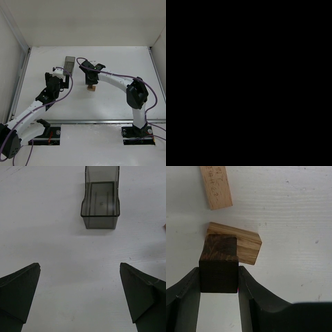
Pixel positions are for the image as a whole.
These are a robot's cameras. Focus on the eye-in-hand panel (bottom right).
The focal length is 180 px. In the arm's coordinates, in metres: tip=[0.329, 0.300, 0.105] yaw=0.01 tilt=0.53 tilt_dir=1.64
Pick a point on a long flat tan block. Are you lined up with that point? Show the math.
Long flat tan block: at (212, 170)
Going straight down, the gripper lands at: (219, 270)
Gap right in the image ≈ -0.010 m
Gap up in the image ≈ 0.080 m
Image right, in the arm's axes = (cos(yaw), sin(yaw)) = (cos(0.01), sin(0.01)) = (1.000, 0.010)
Image up, in the arm's axes = (-sin(yaw), cos(yaw)) = (-0.010, 1.000)
Move = gap right × image right + gap up × image up = -0.010 × (1.000, 0.010) + 0.080 × (-0.010, 1.000) = (-0.011, 0.080) m
New position = tip + move = (0.329, 0.300) + (-0.011, 0.080) = (0.318, 0.380) m
Distance to move = √((-0.011)² + 0.080²) = 0.081 m
Lined up (within 0.02 m)? 0.081 ≥ 0.02, so no
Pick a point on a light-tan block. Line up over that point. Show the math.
Light-tan block: at (245, 245)
Going straight down, the gripper lands at: (219, 270)
Gap right in the image ≈ 0.024 m
Gap up in the image ≈ 0.005 m
Image right, in the arm's axes = (cos(yaw), sin(yaw)) = (cos(0.01), sin(0.01)) = (1.000, 0.010)
Image up, in the arm's axes = (-sin(yaw), cos(yaw)) = (-0.010, 1.000)
Move = gap right × image right + gap up × image up = 0.024 × (1.000, 0.010) + 0.005 × (-0.010, 1.000) = (0.024, 0.005) m
New position = tip + move = (0.329, 0.300) + (0.024, 0.005) = (0.353, 0.305) m
Distance to move = √(0.024² + 0.005²) = 0.025 m
Lined up to begin with (within 0.02 m)? 0.025 ≥ 0.02, so no
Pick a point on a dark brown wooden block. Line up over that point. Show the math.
Dark brown wooden block: at (218, 266)
Going straight down, the gripper lands at: (219, 270)
Gap right in the image ≈ 0.000 m
Gap up in the image ≈ 0.009 m
Image right, in the arm's axes = (cos(yaw), sin(yaw)) = (cos(0.01), sin(0.01)) = (1.000, 0.010)
Image up, in the arm's axes = (-sin(yaw), cos(yaw)) = (-0.010, 1.000)
Move = gap right × image right + gap up × image up = 0.000 × (1.000, 0.010) + 0.009 × (-0.010, 1.000) = (0.000, 0.009) m
New position = tip + move = (0.329, 0.300) + (0.000, 0.009) = (0.329, 0.309) m
Distance to move = √(0.000² + 0.009²) = 0.009 m
Lined up to begin with (within 0.02 m)? 0.009 < 0.02, so yes
